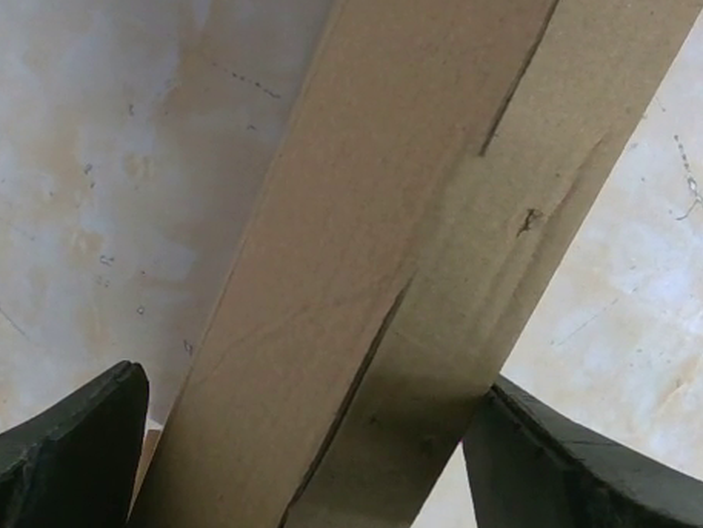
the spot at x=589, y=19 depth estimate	11cm.
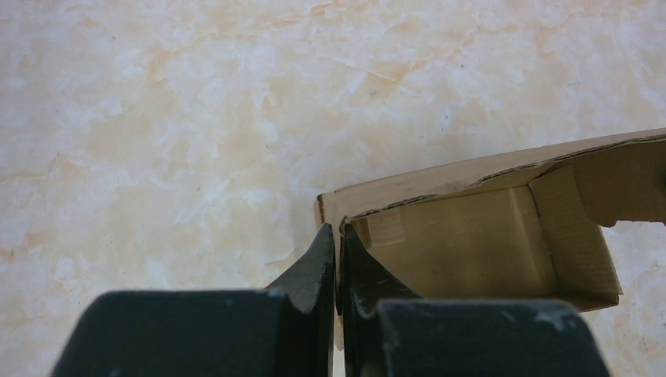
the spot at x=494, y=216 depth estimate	27cm.
